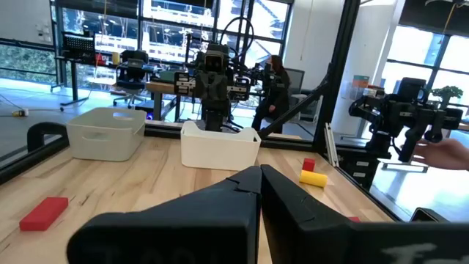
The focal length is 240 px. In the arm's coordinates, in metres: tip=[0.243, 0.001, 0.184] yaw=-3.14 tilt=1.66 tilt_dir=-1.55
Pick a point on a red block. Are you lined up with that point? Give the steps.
Red block: at (37, 222)
Going straight down, the gripper lands: below the picture
Offset right in the picture ≈ -0.265 m
Offset up in the picture ≈ 0.180 m
Picture right, in the arm's axes = (cos(yaw), sin(yaw)) = (cos(-3.14), sin(-3.14)) = (-1.000, -0.002)
Picture up, in the arm's axes = (-sin(yaw), cos(yaw)) = (0.002, -1.000)
Move = offset right * picture right + offset up * picture up = -0.265 * (-1.000, -0.002) + 0.180 * (0.002, -1.000) = (0.265, -0.179) m
New position = tip + move = (0.243, 0.001) + (0.265, -0.179) = (0.508, -0.178) m
Distance to move = sqrt(0.265^2 + (-0.179)^2) = 0.320 m
Lined up (within 0.02 m)? 0.320 >= 0.02, so no
